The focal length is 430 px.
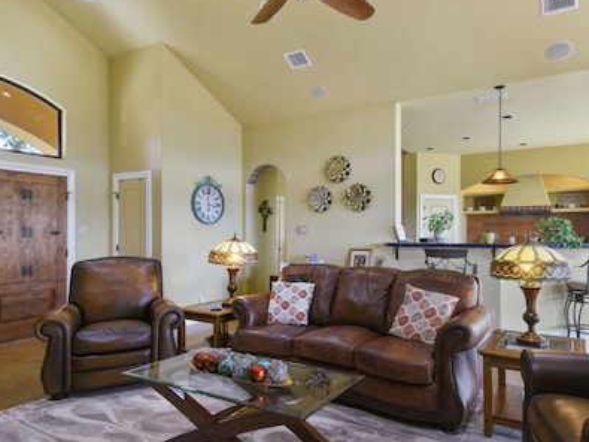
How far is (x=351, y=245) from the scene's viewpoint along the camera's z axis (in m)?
6.10

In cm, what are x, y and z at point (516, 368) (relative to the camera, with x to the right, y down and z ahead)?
(131, 86, 239)

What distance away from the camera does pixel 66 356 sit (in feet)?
11.0

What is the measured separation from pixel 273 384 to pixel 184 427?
994 millimetres

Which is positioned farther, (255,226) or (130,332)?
(255,226)

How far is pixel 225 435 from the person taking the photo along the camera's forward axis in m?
2.15

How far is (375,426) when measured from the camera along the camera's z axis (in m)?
2.74

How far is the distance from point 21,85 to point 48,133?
63 cm

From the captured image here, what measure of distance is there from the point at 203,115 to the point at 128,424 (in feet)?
15.5

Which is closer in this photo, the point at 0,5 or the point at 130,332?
the point at 130,332

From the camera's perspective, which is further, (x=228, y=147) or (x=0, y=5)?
(x=228, y=147)

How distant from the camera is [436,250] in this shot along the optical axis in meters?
5.12

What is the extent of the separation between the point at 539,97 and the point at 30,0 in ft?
22.3

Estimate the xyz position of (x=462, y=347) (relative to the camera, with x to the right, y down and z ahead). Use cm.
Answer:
(105, 78, 255)

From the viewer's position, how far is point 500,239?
9.08 meters

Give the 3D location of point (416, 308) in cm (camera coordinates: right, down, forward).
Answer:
(93, 66, 314)

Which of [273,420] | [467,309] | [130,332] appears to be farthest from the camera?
[130,332]

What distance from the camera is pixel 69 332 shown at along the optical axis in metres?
3.40

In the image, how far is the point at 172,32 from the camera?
18.9 feet

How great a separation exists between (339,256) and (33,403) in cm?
399

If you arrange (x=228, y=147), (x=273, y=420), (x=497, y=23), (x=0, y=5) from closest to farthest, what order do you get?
(x=273, y=420)
(x=497, y=23)
(x=0, y=5)
(x=228, y=147)

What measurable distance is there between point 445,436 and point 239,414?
1.28 meters

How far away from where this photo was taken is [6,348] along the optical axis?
514 centimetres
